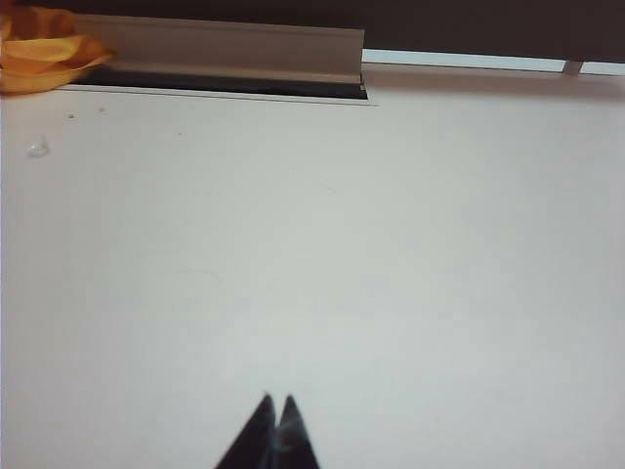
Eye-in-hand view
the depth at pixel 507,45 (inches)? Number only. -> 24.8
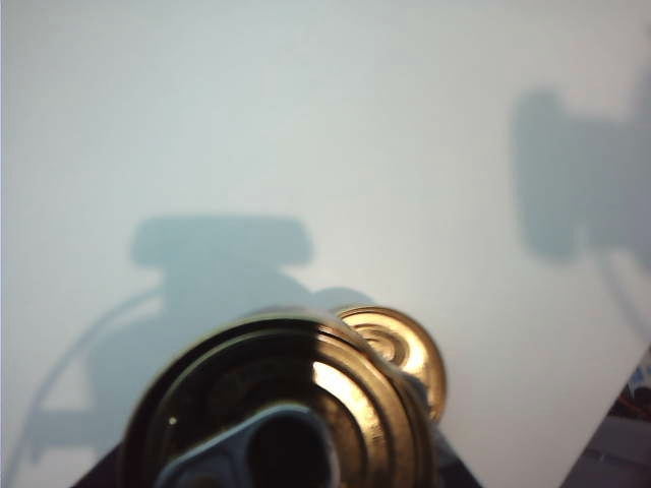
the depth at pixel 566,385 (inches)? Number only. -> 9.4
